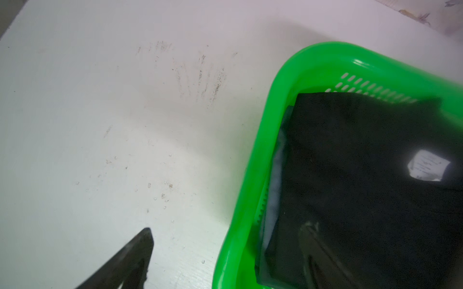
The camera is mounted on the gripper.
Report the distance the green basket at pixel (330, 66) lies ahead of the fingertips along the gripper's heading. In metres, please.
Counting only the direction the gripper points, the green basket at pixel (330, 66) is ahead of the jaw tips by 0.102 metres.
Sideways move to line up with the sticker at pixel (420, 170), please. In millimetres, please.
The TCP must translate sideways to align with the sticker at pixel (420, 170), by 222 millimetres right.
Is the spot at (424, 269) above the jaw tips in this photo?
No.
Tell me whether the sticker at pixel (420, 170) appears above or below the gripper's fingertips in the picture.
The sticker at pixel (420, 170) appears above the gripper's fingertips in the picture.
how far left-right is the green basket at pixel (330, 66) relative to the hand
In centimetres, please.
For the fingers to line up with the green basket at pixel (330, 66), the hand should shift 9.5 centimetres right.
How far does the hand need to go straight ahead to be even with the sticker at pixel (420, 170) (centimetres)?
The axial distance from the jaws to the sticker at pixel (420, 170) is 9.1 centimetres.
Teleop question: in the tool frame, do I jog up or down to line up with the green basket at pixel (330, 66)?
In the end effector's frame, pointing straight at the green basket at pixel (330, 66) requires the gripper to move up.
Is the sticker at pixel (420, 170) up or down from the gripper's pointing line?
In gripper coordinates, the vertical direction toward the sticker at pixel (420, 170) is down.
